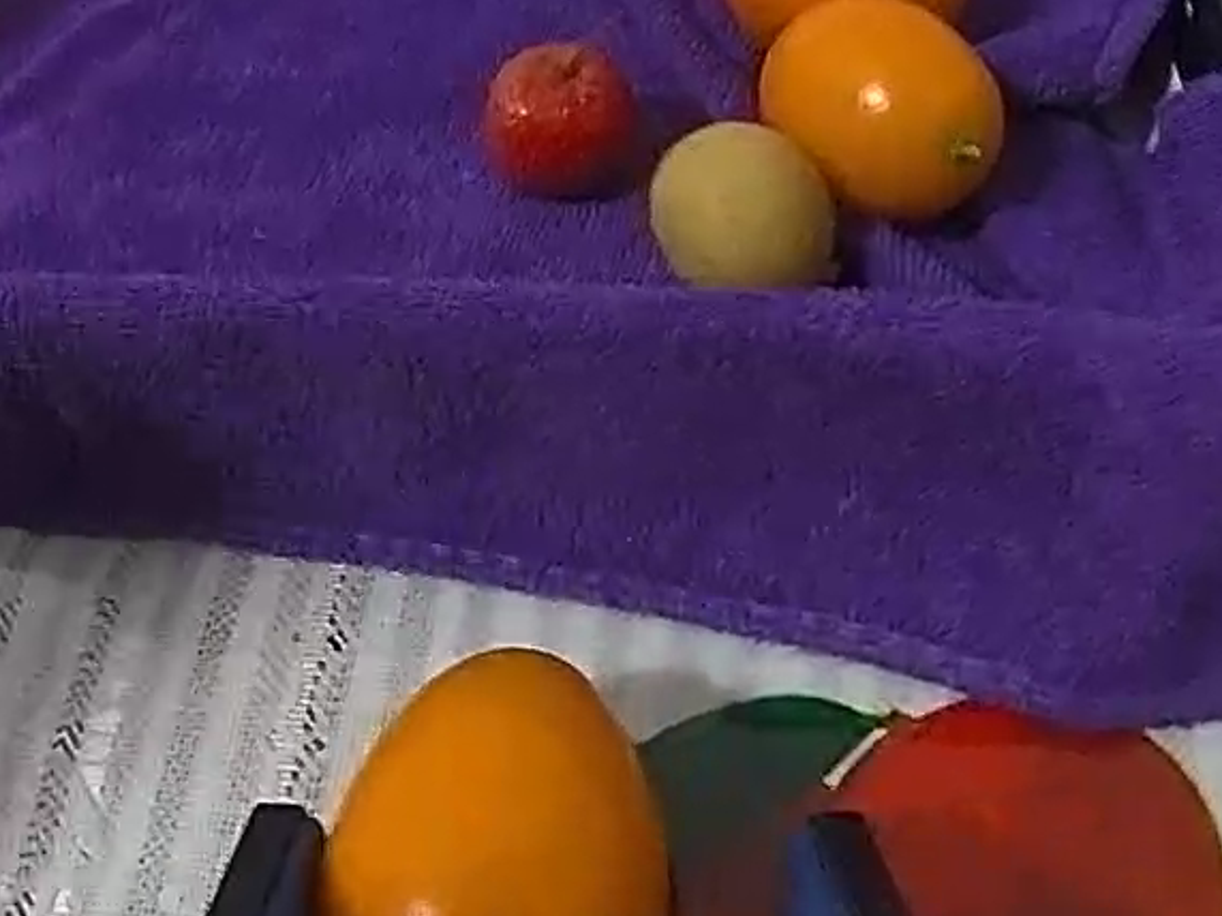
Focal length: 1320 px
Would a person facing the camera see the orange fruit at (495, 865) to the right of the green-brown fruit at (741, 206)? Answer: Yes.
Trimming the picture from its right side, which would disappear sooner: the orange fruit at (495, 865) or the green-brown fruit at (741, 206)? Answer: The green-brown fruit.
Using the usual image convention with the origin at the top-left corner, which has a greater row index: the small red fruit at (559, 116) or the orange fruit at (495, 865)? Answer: The orange fruit.
